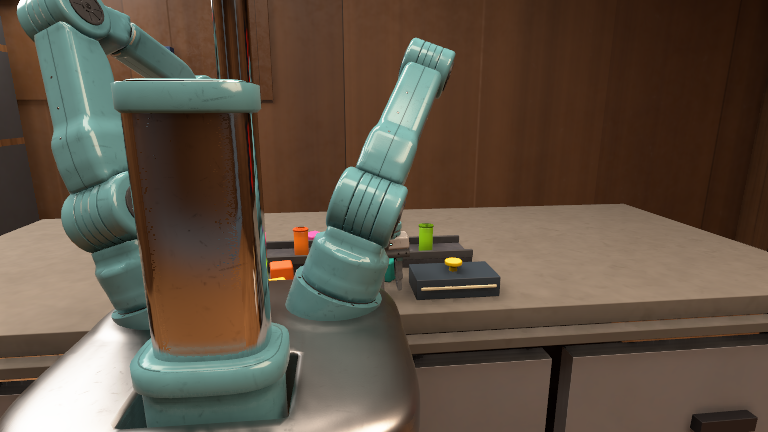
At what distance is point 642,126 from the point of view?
3141 mm

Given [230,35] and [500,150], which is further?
[500,150]

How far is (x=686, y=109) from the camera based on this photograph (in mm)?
3148

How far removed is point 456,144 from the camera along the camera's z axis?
9.909 ft

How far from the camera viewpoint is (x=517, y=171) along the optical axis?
10.221ft

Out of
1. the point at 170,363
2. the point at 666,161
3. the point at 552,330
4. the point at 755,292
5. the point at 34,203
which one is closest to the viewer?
the point at 170,363

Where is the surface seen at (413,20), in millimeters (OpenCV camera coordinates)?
(186, -1235, 2800)

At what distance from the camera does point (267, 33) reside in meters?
2.70

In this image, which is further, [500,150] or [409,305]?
[500,150]

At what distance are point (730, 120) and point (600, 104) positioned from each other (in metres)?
1.02

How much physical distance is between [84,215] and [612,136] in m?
3.27

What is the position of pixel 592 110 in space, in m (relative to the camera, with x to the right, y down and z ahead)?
(1.444, -0.731, 3.072)

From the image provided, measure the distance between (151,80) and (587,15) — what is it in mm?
3179

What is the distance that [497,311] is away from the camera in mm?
987

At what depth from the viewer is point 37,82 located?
8.615 feet

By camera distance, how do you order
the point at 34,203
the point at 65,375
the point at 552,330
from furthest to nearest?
1. the point at 34,203
2. the point at 552,330
3. the point at 65,375

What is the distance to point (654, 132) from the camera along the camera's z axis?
3.16m

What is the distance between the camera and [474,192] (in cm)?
311.6

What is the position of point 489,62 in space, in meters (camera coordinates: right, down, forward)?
(0.694, -1.009, 2.915)

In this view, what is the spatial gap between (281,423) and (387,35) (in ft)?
8.87

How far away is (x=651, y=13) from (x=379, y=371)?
3.37 m

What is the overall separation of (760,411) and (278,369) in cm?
127.6
